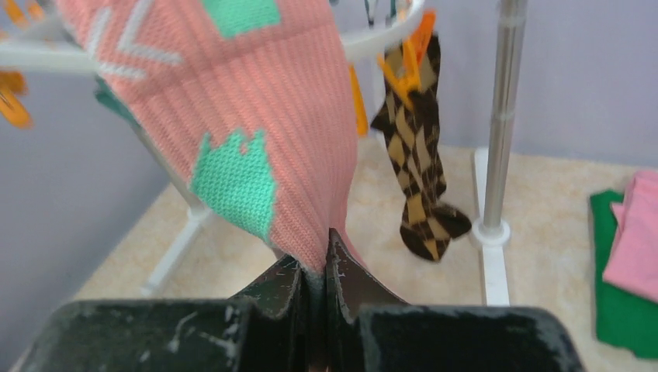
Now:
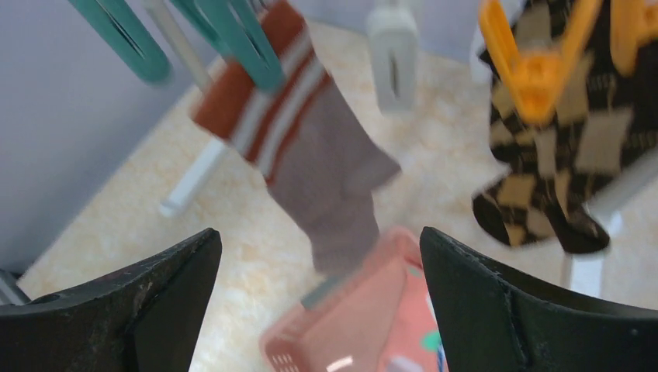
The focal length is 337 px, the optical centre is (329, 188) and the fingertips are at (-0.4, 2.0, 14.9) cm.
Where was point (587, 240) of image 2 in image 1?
[457, 223]
